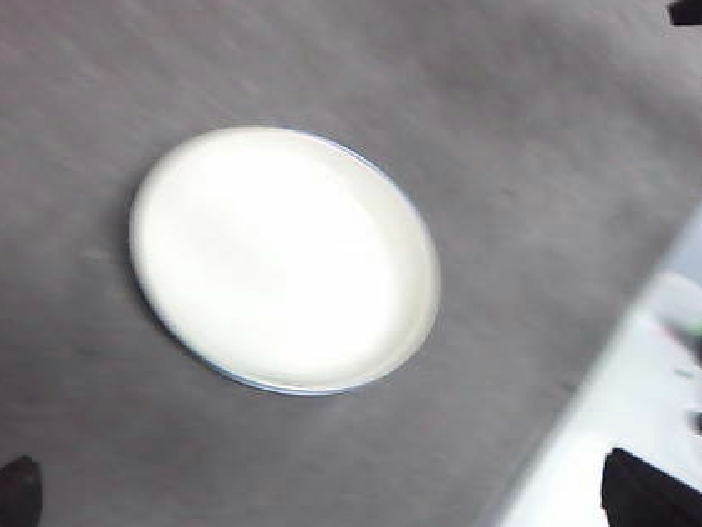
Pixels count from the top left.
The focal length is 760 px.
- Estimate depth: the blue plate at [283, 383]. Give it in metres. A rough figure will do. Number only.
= 0.48
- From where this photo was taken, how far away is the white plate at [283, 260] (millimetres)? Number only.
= 522
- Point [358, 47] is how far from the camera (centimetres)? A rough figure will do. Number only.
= 65
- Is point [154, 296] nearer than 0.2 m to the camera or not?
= no
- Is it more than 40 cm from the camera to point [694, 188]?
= yes
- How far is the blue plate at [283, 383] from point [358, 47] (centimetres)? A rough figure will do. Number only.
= 31
